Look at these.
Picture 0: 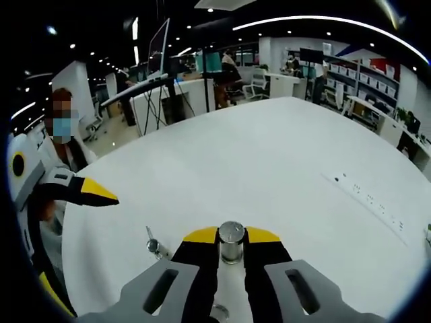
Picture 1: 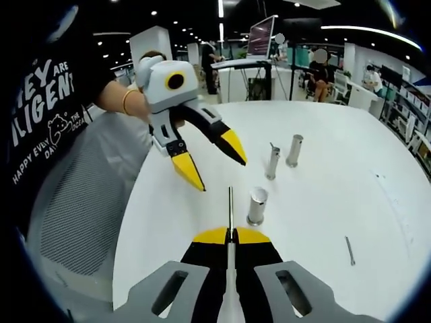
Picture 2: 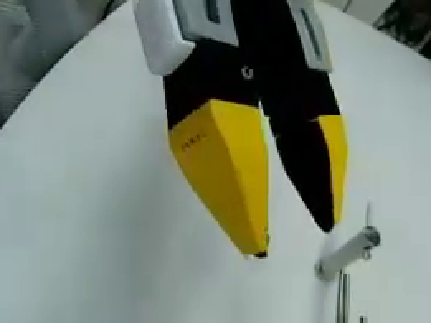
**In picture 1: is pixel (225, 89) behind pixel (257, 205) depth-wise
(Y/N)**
Y

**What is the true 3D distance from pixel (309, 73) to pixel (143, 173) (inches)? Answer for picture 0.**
161

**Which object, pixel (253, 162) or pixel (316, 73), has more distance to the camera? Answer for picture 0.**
pixel (316, 73)

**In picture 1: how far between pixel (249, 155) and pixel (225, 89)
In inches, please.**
73

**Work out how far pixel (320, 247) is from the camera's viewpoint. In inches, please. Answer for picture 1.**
6

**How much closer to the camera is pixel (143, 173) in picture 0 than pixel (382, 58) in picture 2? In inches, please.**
6

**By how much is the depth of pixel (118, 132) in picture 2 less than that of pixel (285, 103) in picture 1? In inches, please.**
10

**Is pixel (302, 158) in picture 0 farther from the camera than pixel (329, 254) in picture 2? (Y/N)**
Y

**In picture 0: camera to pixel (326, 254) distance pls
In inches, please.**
5

